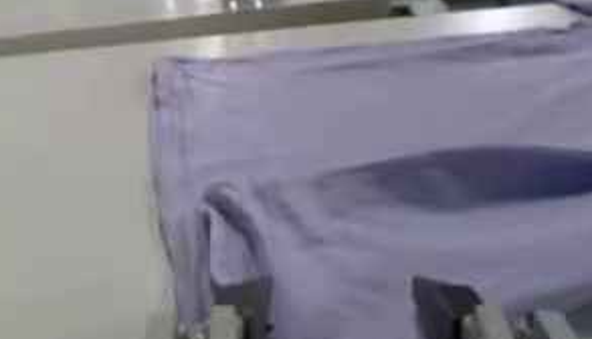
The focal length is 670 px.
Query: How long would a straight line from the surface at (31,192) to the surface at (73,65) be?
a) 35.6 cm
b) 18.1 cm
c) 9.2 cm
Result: b)
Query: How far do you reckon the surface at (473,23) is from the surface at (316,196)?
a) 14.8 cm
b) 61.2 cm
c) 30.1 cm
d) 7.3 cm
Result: c)
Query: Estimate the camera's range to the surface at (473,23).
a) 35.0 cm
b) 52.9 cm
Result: b)
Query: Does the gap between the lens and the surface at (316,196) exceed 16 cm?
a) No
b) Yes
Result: b)
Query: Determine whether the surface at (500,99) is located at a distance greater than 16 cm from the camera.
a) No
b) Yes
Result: b)
